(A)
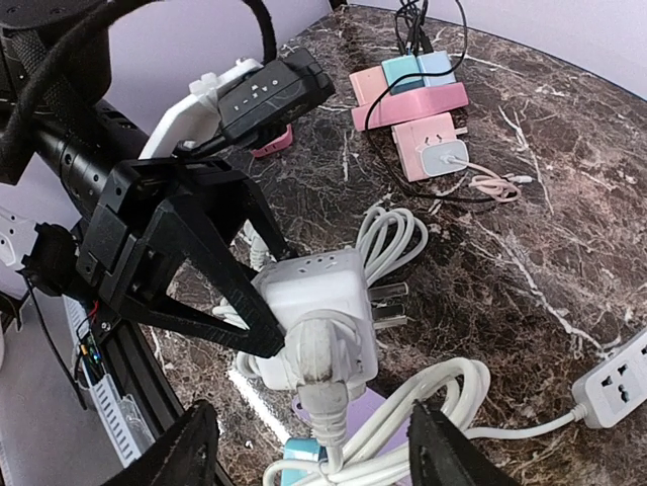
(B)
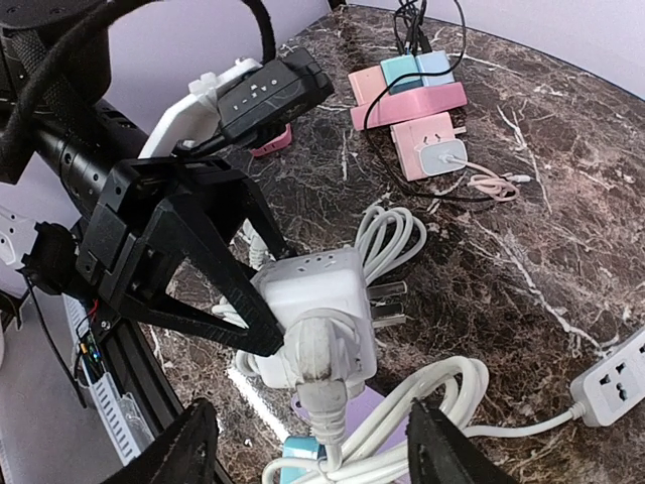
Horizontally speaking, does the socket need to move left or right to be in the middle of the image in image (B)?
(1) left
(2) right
(1) left
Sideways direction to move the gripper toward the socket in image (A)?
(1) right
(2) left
(1) right
